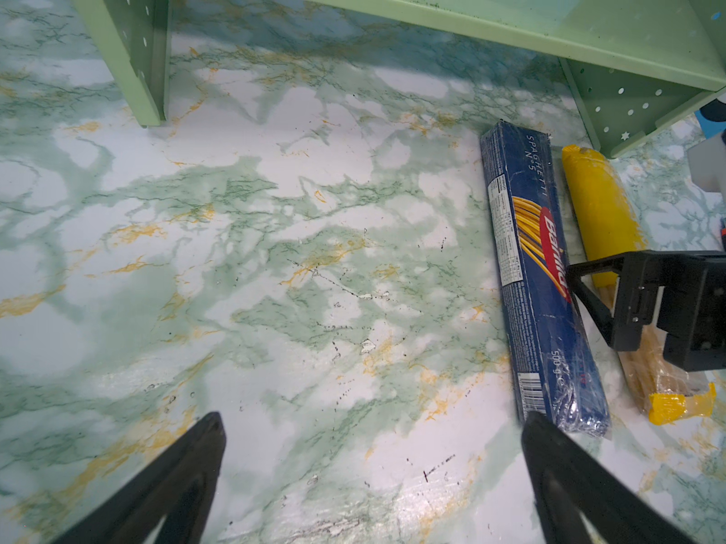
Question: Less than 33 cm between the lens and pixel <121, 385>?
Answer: Yes.

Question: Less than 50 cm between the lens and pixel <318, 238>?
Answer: Yes.

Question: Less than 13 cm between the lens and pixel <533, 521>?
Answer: No.

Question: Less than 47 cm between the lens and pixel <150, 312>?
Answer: Yes.

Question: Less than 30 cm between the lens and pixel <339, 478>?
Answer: Yes.

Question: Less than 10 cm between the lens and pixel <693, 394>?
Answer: No.

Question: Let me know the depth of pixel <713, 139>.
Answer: Approx. 18.5 cm.

